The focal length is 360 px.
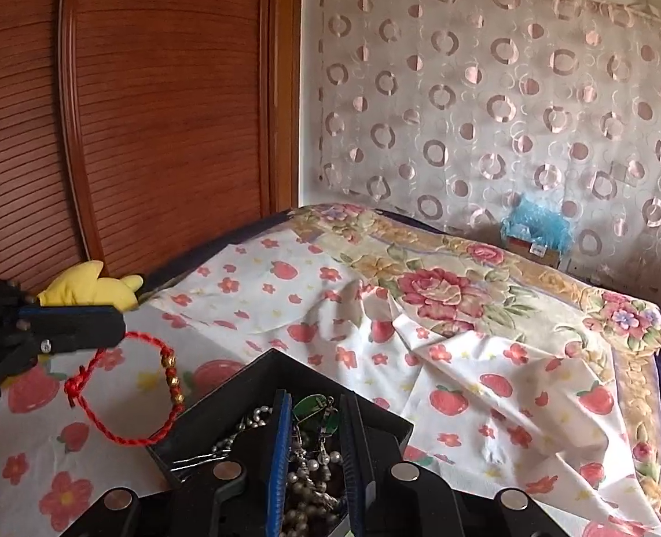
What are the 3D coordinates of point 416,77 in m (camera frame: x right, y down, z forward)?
(0.475, -1.066, 1.733)

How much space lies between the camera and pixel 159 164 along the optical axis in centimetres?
90.1

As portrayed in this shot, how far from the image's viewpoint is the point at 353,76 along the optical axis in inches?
75.10

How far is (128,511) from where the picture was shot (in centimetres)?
5.3

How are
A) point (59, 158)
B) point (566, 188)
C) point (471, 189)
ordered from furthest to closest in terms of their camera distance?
point (471, 189) → point (566, 188) → point (59, 158)

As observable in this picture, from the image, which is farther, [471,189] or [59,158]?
[471,189]

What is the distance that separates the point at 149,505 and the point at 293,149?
2.33 m

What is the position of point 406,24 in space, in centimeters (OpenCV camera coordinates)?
(42.5, -137.6, 161.2)

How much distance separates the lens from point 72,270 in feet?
1.78

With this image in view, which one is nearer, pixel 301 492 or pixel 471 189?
pixel 301 492

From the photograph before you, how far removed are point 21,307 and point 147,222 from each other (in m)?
0.90

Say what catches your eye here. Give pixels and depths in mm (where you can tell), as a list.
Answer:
- wooden wardrobe [86,116]: 653 mm
- red cord bracelet [127,394]
- black jewelry box [225,405]: 243 mm

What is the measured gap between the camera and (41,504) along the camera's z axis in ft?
0.55

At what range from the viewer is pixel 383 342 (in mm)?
777

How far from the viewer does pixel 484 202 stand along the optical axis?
1834mm

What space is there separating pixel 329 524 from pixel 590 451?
50.4cm

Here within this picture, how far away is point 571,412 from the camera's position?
0.51 meters

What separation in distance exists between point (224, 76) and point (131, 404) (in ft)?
3.44
